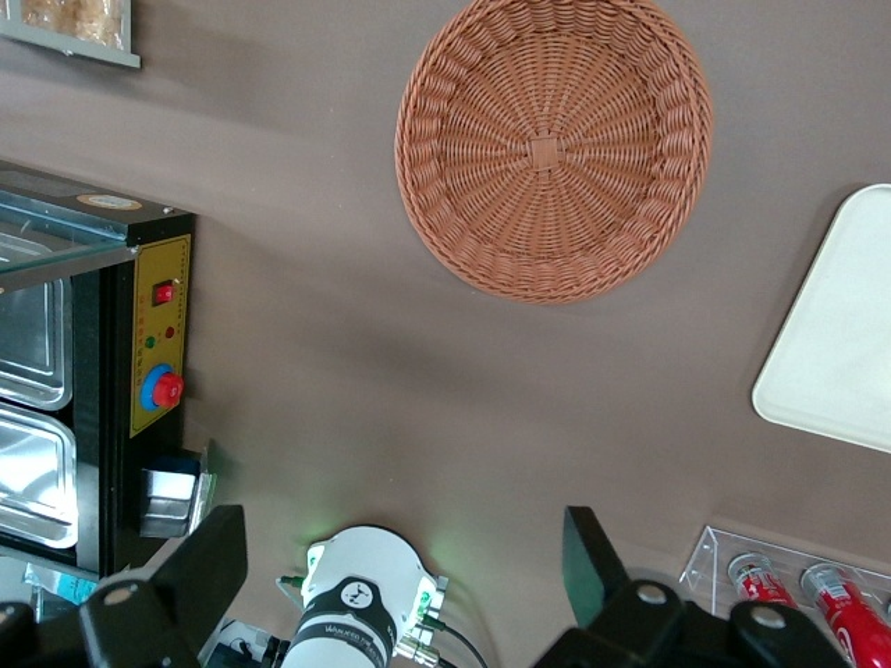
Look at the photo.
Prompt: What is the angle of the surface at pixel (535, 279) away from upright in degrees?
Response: 37°.

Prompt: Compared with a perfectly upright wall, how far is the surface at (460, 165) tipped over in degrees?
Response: 84°.

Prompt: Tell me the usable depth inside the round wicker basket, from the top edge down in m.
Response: 0.048 meters.

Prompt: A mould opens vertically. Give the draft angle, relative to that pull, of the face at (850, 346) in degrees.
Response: 90°.

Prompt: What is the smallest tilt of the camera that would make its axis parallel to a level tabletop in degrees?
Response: 70°.

